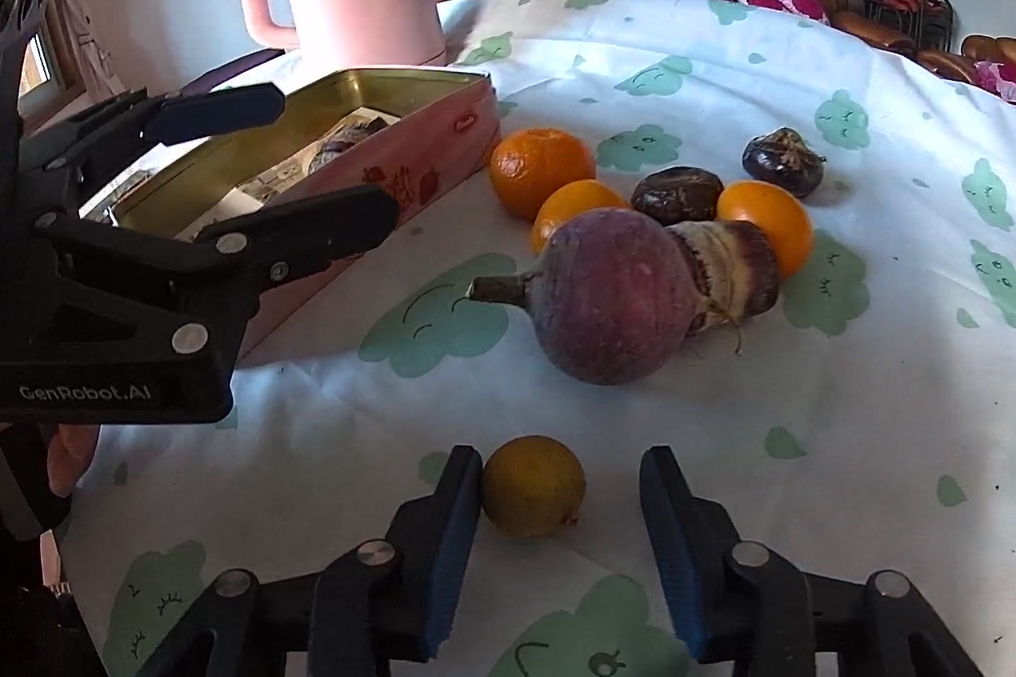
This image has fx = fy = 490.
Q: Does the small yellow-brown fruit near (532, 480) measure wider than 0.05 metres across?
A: no
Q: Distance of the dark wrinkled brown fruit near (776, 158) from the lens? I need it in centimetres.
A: 21.5
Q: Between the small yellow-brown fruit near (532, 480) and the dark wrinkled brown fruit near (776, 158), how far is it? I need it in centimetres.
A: 19.8
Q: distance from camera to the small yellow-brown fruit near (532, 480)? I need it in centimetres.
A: 10.3
